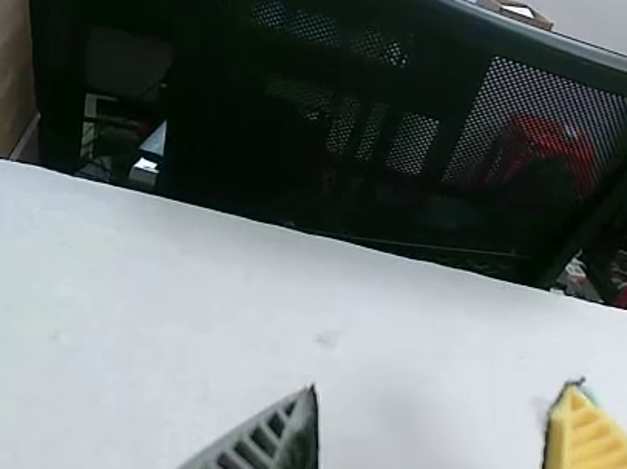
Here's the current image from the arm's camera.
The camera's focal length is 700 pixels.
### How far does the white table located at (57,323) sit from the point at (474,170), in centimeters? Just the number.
44.5

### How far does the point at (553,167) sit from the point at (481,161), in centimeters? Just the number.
7.7

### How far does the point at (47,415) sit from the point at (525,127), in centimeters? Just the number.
50.9

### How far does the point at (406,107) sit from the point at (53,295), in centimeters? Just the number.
38.0

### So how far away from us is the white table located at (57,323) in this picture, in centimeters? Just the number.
38.3

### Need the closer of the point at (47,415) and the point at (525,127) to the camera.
point at (47,415)

